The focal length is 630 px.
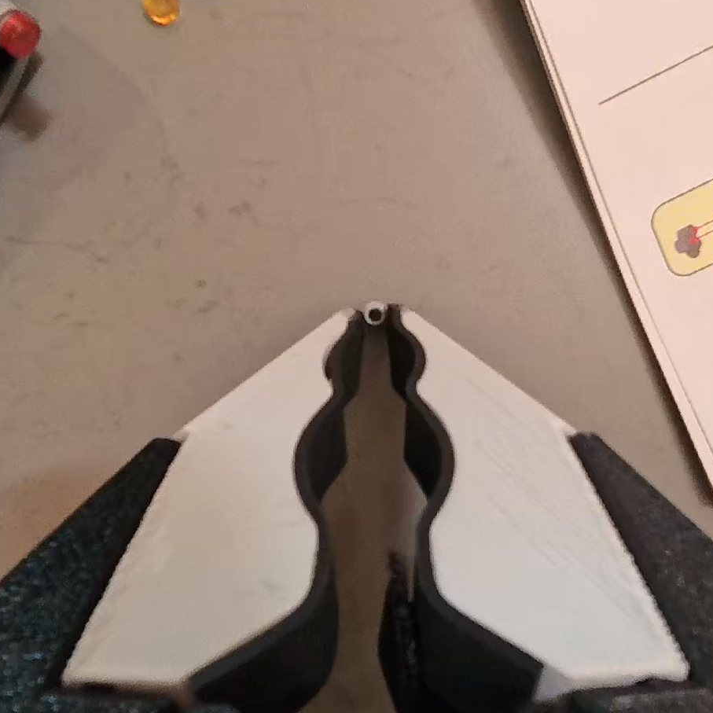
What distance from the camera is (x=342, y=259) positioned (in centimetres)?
15.8

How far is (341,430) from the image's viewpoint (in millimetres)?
106

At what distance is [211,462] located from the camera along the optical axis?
0.299ft

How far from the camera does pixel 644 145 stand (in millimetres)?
145

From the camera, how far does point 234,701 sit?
6.6 cm

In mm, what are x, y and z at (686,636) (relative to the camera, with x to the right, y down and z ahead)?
(35, 30, 64)

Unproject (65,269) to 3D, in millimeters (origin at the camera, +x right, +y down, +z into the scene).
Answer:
(-72, -21, 162)

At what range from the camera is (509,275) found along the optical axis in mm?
156

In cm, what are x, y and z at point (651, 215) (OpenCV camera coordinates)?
(7.0, -3.3, 14.8)

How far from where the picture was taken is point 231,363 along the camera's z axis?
0.531 feet

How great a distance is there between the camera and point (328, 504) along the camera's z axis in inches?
6.43

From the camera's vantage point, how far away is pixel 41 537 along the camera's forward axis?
0.169m
